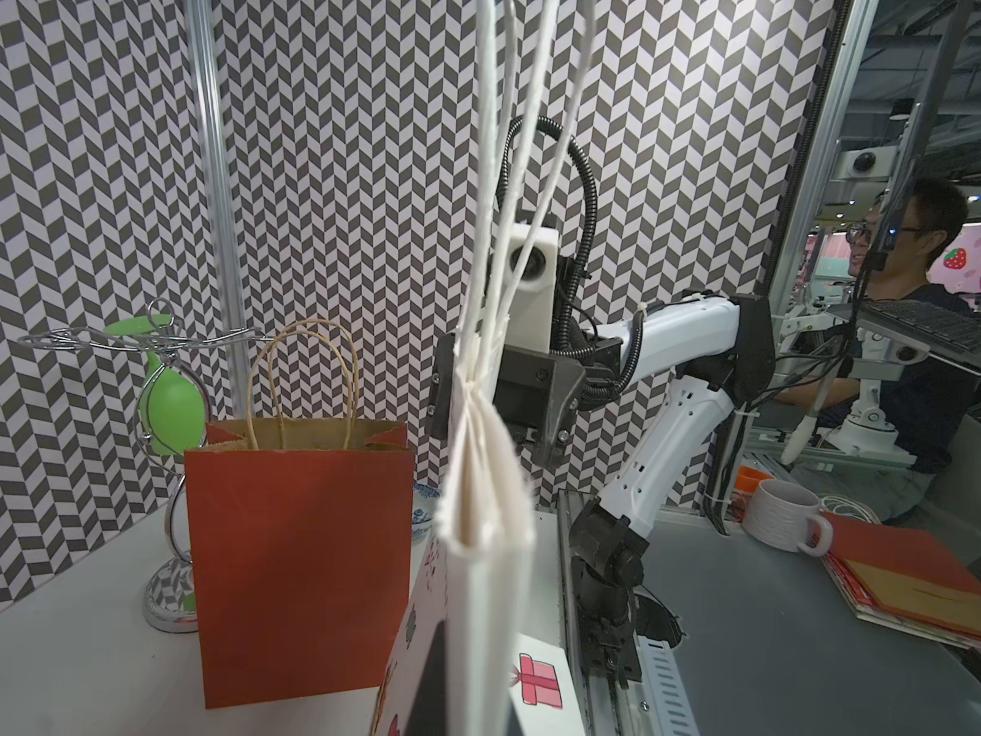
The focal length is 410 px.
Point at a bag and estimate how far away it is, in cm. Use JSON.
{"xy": [300, 489], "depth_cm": 38.1}
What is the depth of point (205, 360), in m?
0.812
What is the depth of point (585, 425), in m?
0.798
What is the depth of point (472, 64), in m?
0.655
